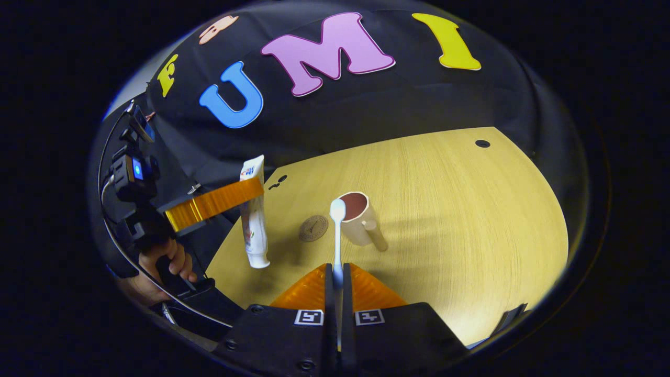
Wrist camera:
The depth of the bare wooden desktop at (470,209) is 26.6 centimeters.
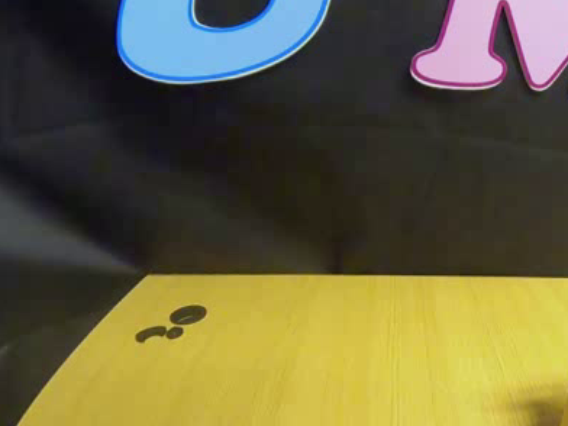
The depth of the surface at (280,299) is 65.8 centimeters.
